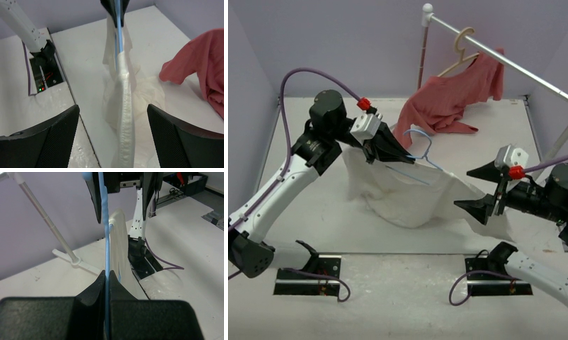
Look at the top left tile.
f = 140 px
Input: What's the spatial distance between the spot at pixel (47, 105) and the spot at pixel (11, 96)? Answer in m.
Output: Around 0.167 metres, point to point.
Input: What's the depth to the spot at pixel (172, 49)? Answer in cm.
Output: The spot at pixel (172, 49) sits about 73.2 centimetres away.
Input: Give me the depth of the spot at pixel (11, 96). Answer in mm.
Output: Roughly 566 millimetres.
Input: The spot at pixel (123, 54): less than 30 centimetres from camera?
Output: yep
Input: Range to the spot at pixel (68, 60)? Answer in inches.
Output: 26.6 inches.
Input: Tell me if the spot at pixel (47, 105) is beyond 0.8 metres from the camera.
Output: nope
